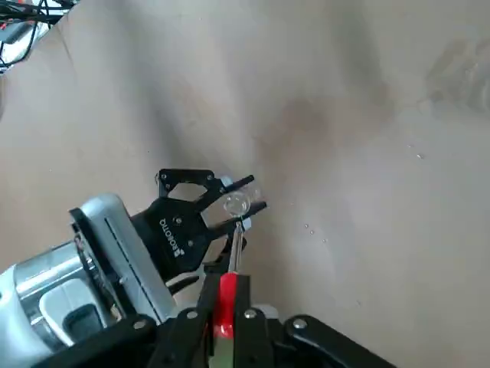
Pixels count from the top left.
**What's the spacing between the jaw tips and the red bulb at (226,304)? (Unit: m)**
0.026 m

